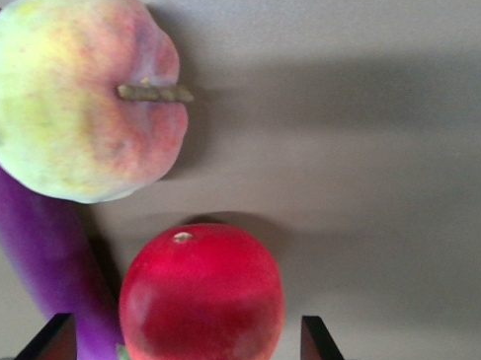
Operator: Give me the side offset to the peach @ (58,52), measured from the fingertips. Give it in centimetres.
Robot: left 3.7
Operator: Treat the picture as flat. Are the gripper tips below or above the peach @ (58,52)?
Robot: below
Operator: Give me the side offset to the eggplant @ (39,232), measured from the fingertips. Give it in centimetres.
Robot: left 7.5
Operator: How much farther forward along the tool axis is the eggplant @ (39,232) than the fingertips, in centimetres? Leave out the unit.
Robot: 2.3
